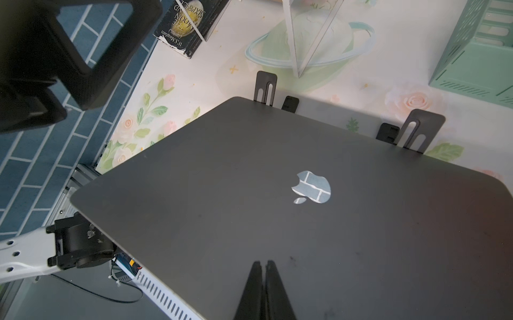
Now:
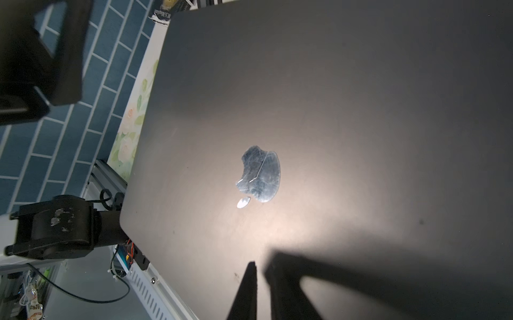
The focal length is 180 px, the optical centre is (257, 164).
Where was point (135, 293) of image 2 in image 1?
[146, 295]
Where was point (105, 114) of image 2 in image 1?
[93, 118]
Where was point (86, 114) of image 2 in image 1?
[75, 118]
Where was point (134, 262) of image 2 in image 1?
[141, 266]
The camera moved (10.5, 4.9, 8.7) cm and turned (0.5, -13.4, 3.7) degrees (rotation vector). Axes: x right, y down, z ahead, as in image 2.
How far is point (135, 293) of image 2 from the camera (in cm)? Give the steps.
In image 1: (146, 295)
Lens distortion: small, but non-square pixels can throw off triangulation
Estimated depth ~ 34.8 cm
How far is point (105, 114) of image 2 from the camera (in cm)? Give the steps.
In image 1: (93, 118)
Lens distortion: small
With the camera's turn undone = (93, 118) rotated by (-0.5, 13.4, -3.7) degrees = (156, 134)
Disparity in x = 156 - 105 = 51 px
Pixels from centre = 156 - 257 = -101 px
Depth = (focal length * move right - pixels from centre * move ahead) / disparity = (180 * 10.5 - (-101) * 8.7) / 51 = (1890 - (-878.7)) / 51 = 2768.7 / 51 = 54.3 cm
